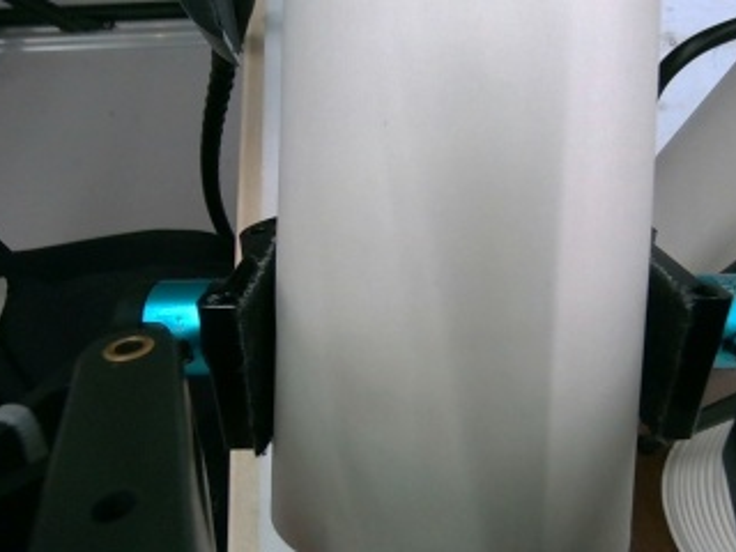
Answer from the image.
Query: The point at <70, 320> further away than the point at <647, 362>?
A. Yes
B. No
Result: A. Yes
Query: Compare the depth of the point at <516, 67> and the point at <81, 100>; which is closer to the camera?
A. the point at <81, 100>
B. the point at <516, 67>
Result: B. the point at <516, 67>
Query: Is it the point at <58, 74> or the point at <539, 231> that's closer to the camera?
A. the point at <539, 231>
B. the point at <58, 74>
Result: A. the point at <539, 231>
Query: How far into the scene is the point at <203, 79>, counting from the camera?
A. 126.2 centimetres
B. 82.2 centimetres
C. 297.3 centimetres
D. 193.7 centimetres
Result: A. 126.2 centimetres
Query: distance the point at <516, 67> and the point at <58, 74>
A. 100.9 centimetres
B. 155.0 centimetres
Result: B. 155.0 centimetres
